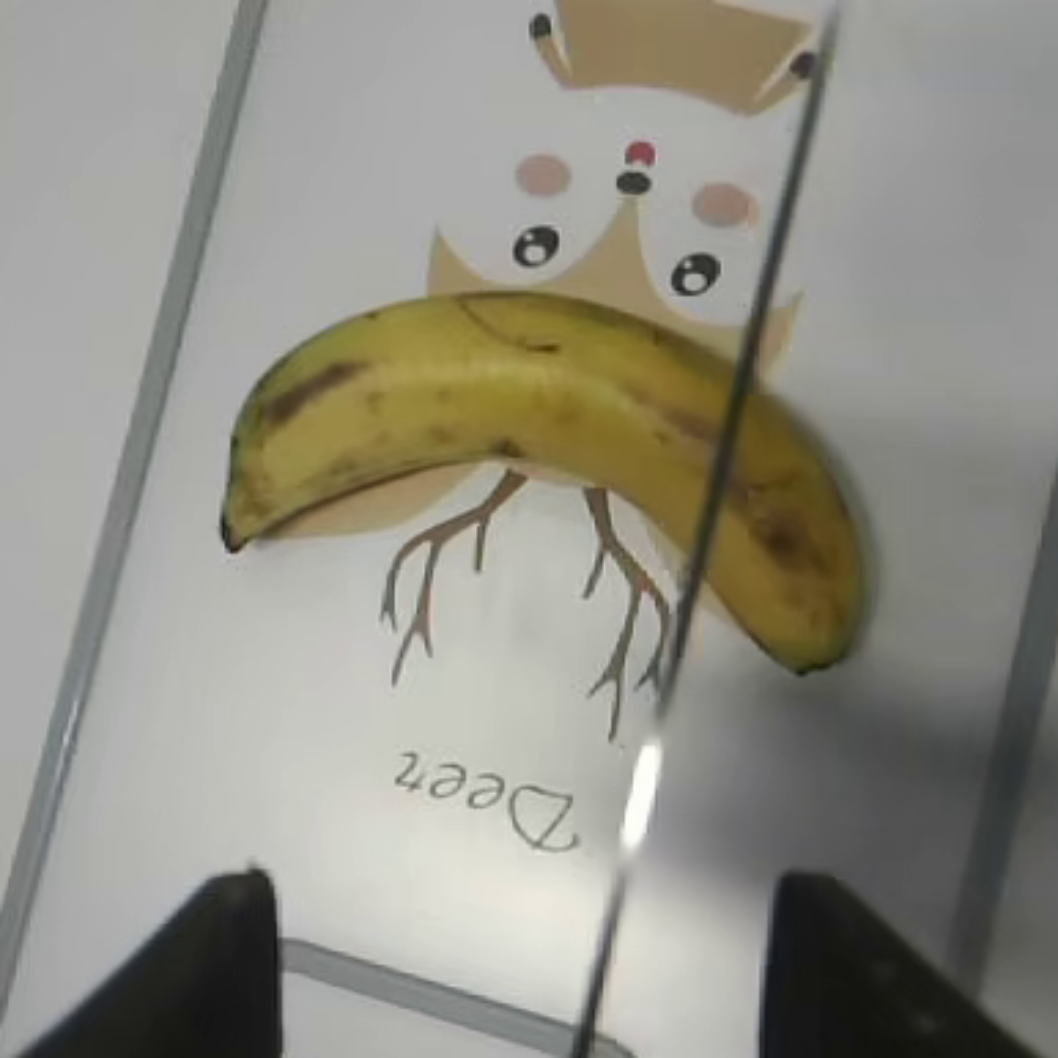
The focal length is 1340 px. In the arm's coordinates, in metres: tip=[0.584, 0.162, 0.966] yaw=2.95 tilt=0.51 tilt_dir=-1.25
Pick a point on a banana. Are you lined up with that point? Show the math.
Banana: at (568, 385)
Going straight down, the gripper lands at: (719, 834)
Error right in the image ≈ -0.027 m
Error up in the image ≈ 0.092 m
Image right, in the arm's axes = (cos(yaw), sin(yaw)) = (cos(2.95), sin(2.95)) = (-0.982, 0.190)
Image up, in the arm's axes = (-sin(yaw), cos(yaw)) = (-0.190, -0.982)
Move = error right · image right + error up · image up = -0.027 · (-0.982, 0.190) + 0.092 · (-0.190, -0.982) = (0.009, -0.095) m
Target = tip + move = (0.584, 0.162) + (0.009, -0.095) = (0.593, 0.067) m
Distance to move = √(0.009² + (-0.095)²) = 0.095 m
Lined up (within 0.02 m)? 0.095 ≥ 0.02, so no
